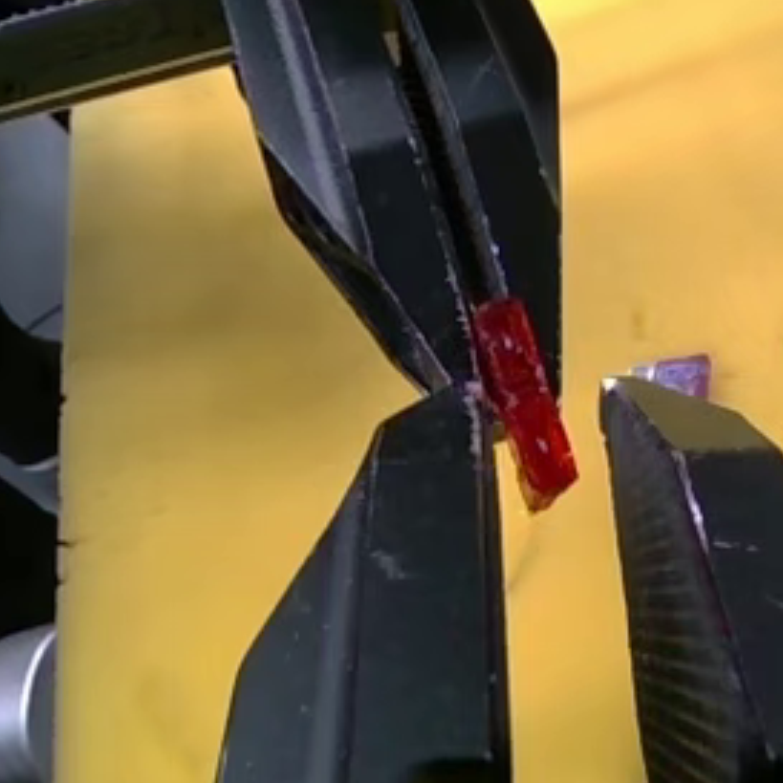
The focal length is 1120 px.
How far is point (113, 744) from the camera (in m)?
0.255
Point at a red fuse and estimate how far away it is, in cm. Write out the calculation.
Pixel: (520, 408)
Edge pixels: (489, 302), (556, 497)
Size in the image = √((556 − 489)² + (497 − 302)²) = 206 px
Actual size ≈ 1.9 cm
Distance from the camera = focal length × actual size ÷ size in the image = 1120 × 1.9 ÷ 206 = 10.3 cm
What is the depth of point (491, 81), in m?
0.123
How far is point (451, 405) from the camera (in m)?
0.086
